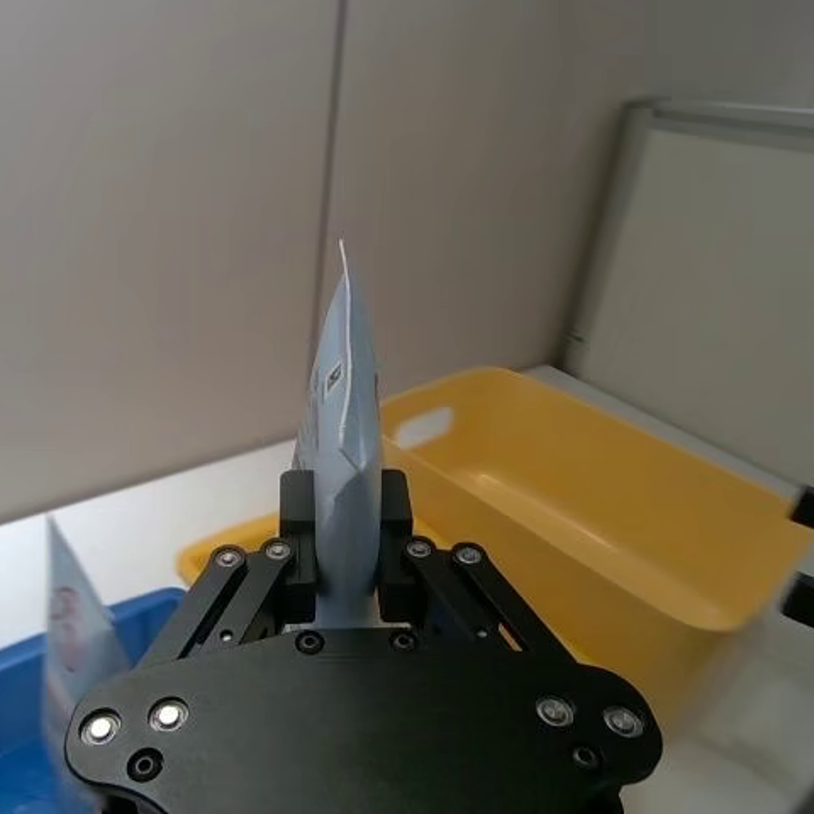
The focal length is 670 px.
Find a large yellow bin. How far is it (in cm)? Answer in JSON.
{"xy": [641, 546], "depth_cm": 54.7}
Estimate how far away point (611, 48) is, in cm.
69.5
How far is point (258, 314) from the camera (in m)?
0.58
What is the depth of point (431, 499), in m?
0.46
